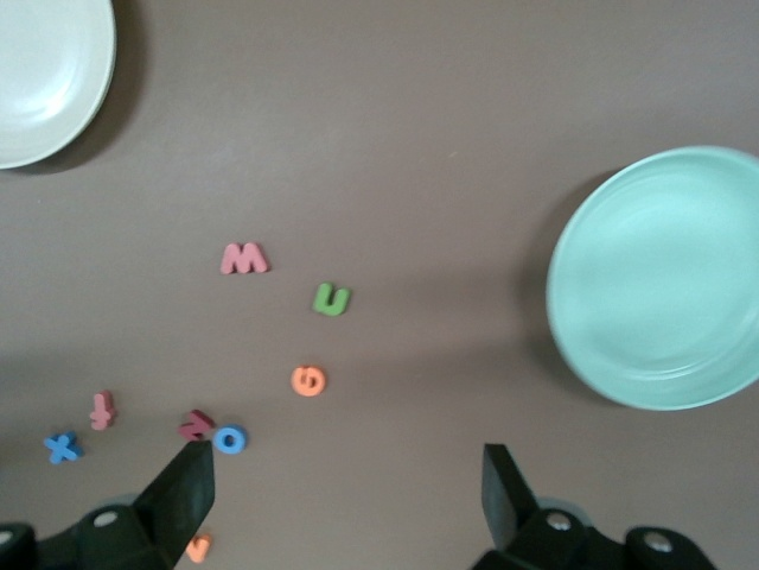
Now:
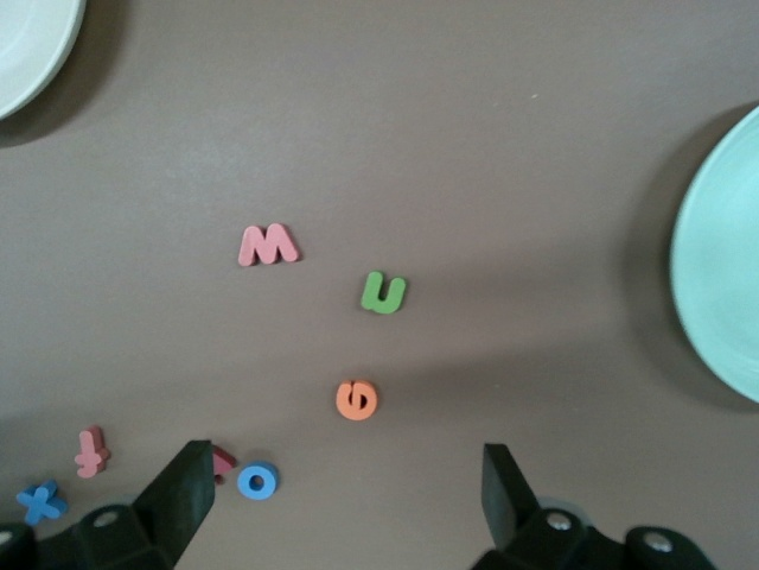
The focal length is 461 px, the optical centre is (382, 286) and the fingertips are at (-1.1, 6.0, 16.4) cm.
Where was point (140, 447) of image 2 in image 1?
[141, 409]
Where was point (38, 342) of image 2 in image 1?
[64, 323]
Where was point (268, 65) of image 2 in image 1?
[250, 120]
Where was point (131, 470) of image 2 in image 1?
[133, 428]
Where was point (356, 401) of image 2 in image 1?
[308, 382]
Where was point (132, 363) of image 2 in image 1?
[136, 344]
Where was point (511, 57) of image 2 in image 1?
[436, 123]
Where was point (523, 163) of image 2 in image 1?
[444, 205]
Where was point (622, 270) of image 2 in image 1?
[519, 291]
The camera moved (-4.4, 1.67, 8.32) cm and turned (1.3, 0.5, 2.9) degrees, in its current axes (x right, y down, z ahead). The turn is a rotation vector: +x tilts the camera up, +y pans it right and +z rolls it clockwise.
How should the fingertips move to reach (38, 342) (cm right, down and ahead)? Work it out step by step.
Match in image 1: (64, 323)
Lens distortion: small
Without the rotation = (64, 323) rotated by (-1.3, -0.5, -2.9) degrees = (60, 350)
Shift in x = 60 - 38 = 22 px
Pixels from centre = 60 - 382 = -322 px
Depth = (focal length * move right - pixels from centre * move ahead) / shift = (461 * (-4.4) - (-322) * 8.32) / 22 = (-2028.4 - (-2679.04)) / 22 = 650.64 / 22 = 29.6 cm
Right of the camera ~ -22.4 cm
Down from the camera ~ 3.6 cm
From the fingertips = (right, down, depth) - fingertips = (-22.4, 3.6, 29.6) - (-1.1, 6.0, 16.4) = (-21.3, -2.4, 13.2) cm
Would closing now pinch that exact spot? no
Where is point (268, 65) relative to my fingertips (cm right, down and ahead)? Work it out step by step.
Match in image 1: (250, 120)
Lens distortion: small
Without the rotation = (250, 120) rotated by (-1.3, -0.5, -2.9) degrees = (239, 138)
Shift in y = 138 - 65 = 73 px
Pixels from centre = 138 - 286 = -148 px
Depth = (focal length * move down - pixels from centre * move ahead) / shift = (461 * 1.67 - (-148) * 8.32) / 73 = (769.87 - (-1231.36)) / 73 = 2001.23 / 73 = 27.4 cm
Right of the camera ~ -6.8 cm
Down from the camera ~ -13.3 cm
From the fingertips = (right, down, depth) - fingertips = (-6.8, -13.3, 27.4) - (-1.1, 6.0, 16.4) = (-5.7, -19.3, 11.0) cm
Would closing now pinch that exact spot? no
